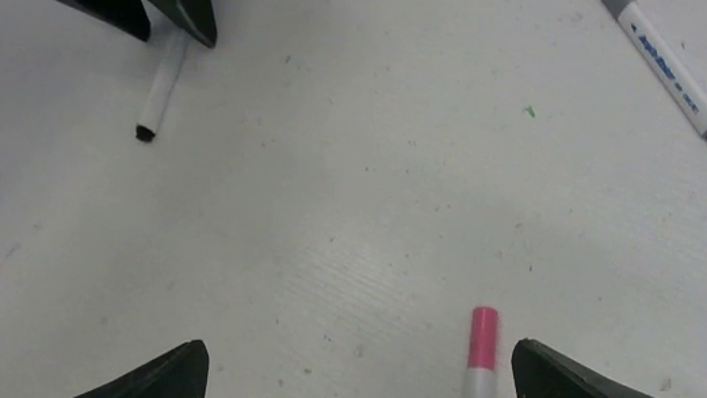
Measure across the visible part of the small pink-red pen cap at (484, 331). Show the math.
True size ~ 3.0 cm
Endpoints: (481, 367), (487, 307)
Size in the image = sqrt((487 - 481)**2 + (367 - 307)**2) = 60 px
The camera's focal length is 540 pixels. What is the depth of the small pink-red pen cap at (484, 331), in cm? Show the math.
Depth = focal length * true size / size in the image = 540 * 3.0 / 60 = 27.0 cm
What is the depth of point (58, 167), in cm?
36.7
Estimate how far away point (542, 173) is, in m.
0.284
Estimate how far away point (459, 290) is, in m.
0.275
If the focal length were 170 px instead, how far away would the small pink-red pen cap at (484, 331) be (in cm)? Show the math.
Depth = focal length * true size / size in the image = 170 * 3.0 / 60 = 8.5 cm
